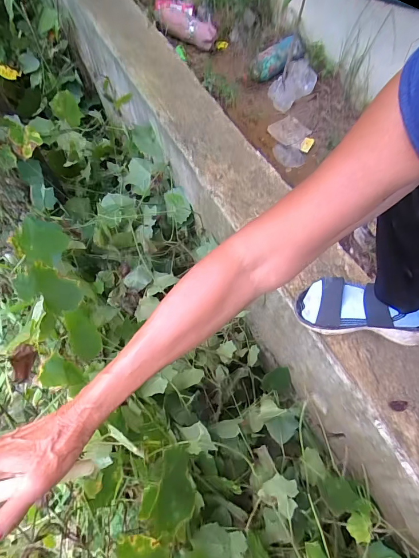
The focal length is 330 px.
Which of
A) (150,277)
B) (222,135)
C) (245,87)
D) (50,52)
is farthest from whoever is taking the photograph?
(50,52)

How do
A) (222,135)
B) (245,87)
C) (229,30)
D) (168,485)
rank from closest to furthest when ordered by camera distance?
(168,485) → (222,135) → (245,87) → (229,30)

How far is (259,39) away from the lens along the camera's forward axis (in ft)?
4.384

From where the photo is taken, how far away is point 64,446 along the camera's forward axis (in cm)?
27.2

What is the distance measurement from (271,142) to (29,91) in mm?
1271

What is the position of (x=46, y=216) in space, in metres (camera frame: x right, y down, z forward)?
(-0.493, -0.188, 1.014)

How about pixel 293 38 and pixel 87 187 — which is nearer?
pixel 293 38

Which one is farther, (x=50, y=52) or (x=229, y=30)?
(x=50, y=52)

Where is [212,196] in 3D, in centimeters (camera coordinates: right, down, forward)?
(0.6, -18.6, 76.0)

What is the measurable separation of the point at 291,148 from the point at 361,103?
1.203 ft

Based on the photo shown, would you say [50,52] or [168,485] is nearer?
[168,485]

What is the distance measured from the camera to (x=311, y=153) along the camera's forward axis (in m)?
1.103

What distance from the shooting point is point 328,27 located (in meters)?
1.099

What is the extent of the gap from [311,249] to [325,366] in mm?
405

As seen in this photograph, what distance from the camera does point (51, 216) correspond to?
3.316 feet

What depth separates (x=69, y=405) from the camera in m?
0.298

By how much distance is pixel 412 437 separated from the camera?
1.759 ft

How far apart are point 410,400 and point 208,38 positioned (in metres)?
1.360

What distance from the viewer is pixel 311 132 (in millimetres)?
1128

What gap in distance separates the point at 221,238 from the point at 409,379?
1.587 ft

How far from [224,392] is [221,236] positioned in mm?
418

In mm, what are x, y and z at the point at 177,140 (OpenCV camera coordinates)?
(-78, -338, 818)

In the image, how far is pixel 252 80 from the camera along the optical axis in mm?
1142
